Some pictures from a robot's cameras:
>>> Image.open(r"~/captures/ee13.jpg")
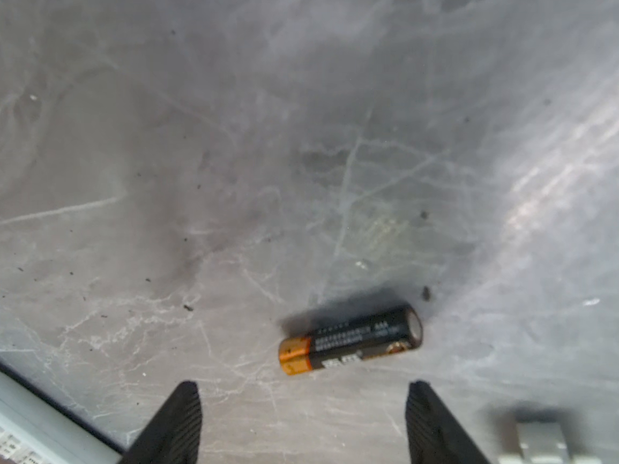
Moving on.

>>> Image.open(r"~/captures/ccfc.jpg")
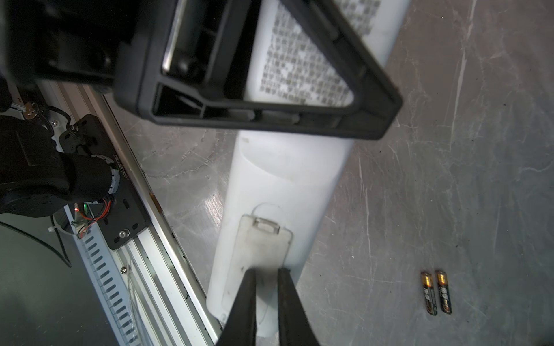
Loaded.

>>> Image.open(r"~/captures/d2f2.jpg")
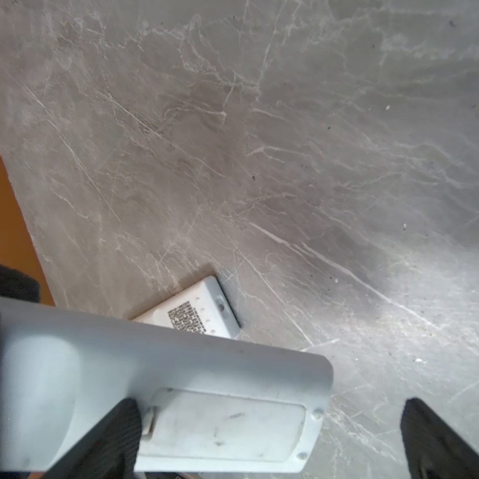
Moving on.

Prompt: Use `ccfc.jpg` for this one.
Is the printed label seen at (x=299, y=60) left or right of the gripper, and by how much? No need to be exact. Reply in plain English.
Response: 11 millimetres right.

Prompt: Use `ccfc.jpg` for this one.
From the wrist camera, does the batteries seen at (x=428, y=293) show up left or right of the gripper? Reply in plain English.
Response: The answer is right.

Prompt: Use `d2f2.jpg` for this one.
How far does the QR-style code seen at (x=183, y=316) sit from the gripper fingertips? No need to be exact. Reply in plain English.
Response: About 162 millimetres from the QR-style code seen at (x=183, y=316).

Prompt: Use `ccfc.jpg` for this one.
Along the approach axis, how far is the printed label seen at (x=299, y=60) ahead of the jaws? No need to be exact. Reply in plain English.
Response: I'd say 16 millimetres.

